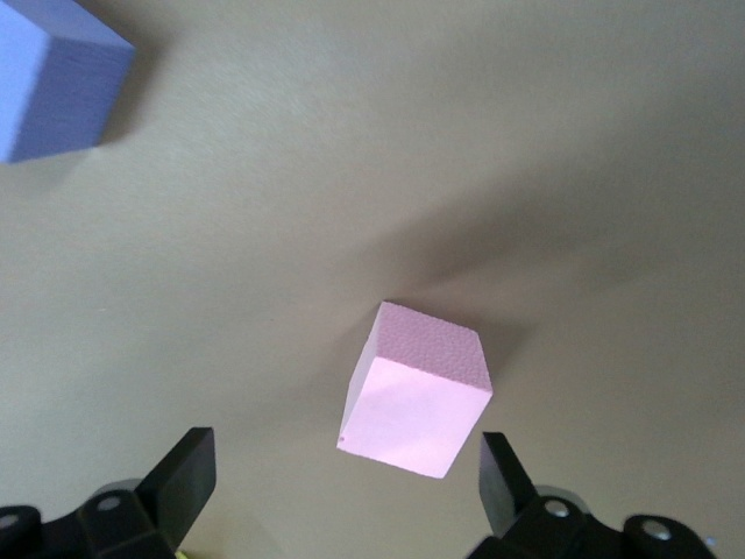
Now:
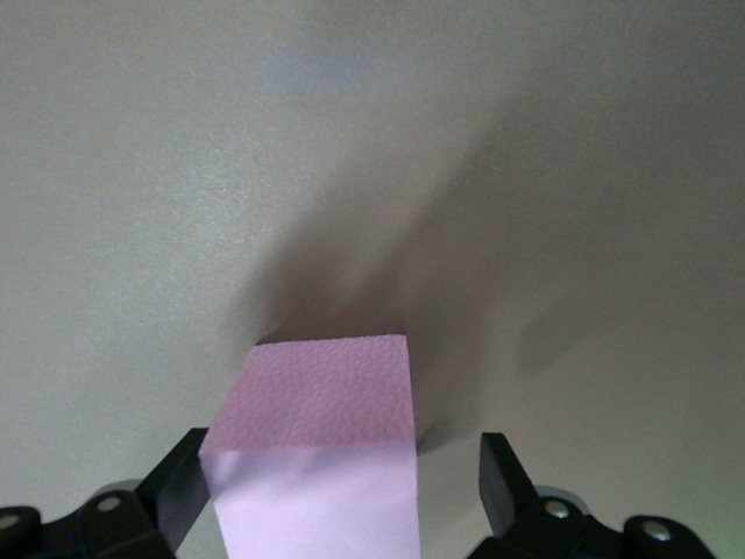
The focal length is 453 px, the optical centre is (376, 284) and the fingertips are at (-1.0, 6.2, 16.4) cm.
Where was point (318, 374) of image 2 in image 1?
[430, 336]
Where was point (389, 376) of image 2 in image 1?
[472, 354]
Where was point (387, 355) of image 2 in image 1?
[469, 341]
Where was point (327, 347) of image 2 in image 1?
[432, 321]
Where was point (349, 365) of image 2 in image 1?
[448, 338]
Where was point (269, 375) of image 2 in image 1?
[402, 325]
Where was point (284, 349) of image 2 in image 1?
[405, 312]
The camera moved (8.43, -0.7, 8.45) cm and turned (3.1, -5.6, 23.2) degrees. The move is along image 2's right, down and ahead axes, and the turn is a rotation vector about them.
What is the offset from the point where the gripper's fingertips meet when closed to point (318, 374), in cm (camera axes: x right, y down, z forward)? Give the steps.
Same point in image 1: (430, 336)
Lens distortion: small
Corrected for the turn = (430, 336) rotated by (-3.1, 5.6, -23.2) degrees = (497, 326)
Shift in x = 497 - 318 = 179 px
Pixels from centre = 497 - 376 = 121 px
Depth = (focal length × move right - pixels from centre × move ahead) / shift = (453 × 8.43 - 121 × 8.45) / 179 = (3818.79 - 1022.45) / 179 = 2796.34 / 179 = 15.6 cm
Right of the camera = (x - centre x) × depth / focal length = (318 - 376) × 15.6 / 453 = -2.0 cm
Down from the camera = (y - centre y) × depth / focal length = (374 - 284) × 15.6 / 453 = 3.1 cm
Offset = (right, down, depth) - fingertips = (-2.0, 3.1, 15.6) - (-1.0, 6.2, 16.4) = (-1.0, -3.1, -0.8) cm
Would the fingertips close on that exact spot? no
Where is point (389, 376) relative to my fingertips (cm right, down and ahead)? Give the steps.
Same point in image 1: (472, 354)
Lens distortion: small
Corrected for the turn = (472, 354) rotated by (-3.1, 5.6, -23.2) degrees = (545, 327)
Shift in x = 545 - 389 = 156 px
Pixels from centre = 545 - 376 = 169 px
Depth = (focal length × move right - pixels from centre × move ahead) / shift = (453 × 8.43 - 169 × 8.45) / 156 = (3818.79 - 1428.05) / 156 = 2390.74 / 156 = 15.3 cm
Right of the camera = (x - centre x) × depth / focal length = (389 - 376) × 15.3 / 453 = 0.4 cm
Down from the camera = (y - centre y) × depth / focal length = (376 - 284) × 15.3 / 453 = 3.1 cm
Offset = (right, down, depth) - fingertips = (0.4, 3.1, 15.3) - (-1.0, 6.2, 16.4) = (1.4, -3.1, -1.1) cm
Would the fingertips close on that exact spot? no
